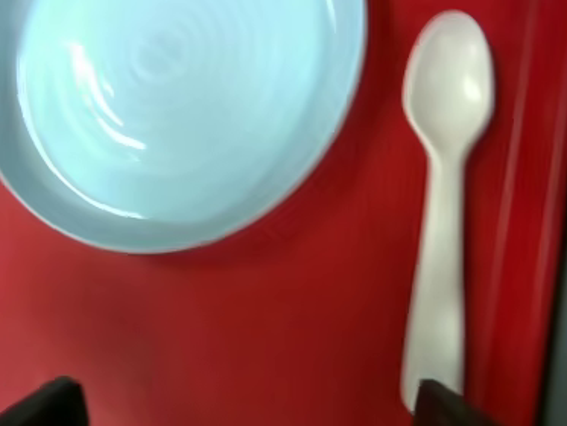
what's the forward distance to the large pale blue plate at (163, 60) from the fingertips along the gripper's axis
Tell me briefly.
Around 173 mm to go.

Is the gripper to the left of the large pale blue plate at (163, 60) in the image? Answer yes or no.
no

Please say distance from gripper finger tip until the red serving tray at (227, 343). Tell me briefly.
130 mm away.

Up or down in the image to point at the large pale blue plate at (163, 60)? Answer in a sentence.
The gripper should go up.

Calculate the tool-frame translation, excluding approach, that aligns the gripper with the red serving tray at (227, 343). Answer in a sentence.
Shift 9 mm left and 72 mm down.

